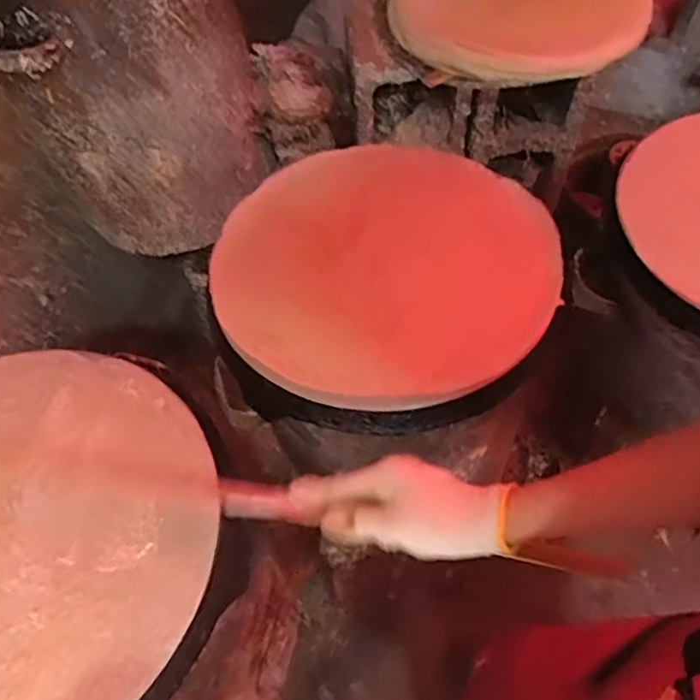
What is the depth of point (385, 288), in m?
0.68
